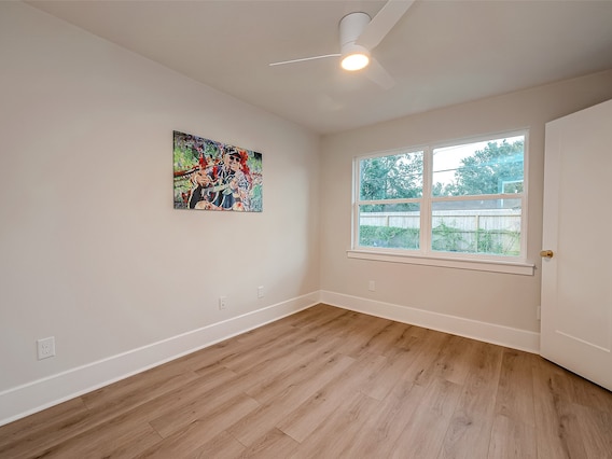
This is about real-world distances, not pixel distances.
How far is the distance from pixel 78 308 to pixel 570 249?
3762 millimetres

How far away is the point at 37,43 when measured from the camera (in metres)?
1.59

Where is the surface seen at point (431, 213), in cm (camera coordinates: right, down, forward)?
(145, -18, 326)

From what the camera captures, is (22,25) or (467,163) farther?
(467,163)

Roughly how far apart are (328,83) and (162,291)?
2355 mm

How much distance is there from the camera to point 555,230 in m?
2.43

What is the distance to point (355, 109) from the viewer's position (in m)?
3.10

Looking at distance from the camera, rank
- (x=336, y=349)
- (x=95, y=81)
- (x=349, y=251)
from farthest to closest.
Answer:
(x=349, y=251) → (x=336, y=349) → (x=95, y=81)

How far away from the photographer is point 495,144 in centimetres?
292

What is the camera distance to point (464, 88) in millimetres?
2675

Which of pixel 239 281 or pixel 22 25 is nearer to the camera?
pixel 22 25

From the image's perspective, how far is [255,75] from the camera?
237cm

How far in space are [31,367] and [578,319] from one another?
12.8 ft

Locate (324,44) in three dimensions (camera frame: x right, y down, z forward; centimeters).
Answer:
(13, -132, 195)

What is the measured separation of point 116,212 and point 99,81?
3.09 ft

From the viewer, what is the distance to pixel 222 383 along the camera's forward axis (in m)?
1.99

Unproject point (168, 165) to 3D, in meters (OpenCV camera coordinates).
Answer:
(-1.18, -0.55, 2.24)

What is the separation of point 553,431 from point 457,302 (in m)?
1.44

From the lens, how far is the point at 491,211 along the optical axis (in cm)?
292

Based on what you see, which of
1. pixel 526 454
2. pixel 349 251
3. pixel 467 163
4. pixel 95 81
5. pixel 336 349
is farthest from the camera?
pixel 349 251

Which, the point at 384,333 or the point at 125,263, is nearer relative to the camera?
the point at 125,263

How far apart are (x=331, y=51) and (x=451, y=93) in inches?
56.9

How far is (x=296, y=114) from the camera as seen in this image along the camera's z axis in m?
3.27
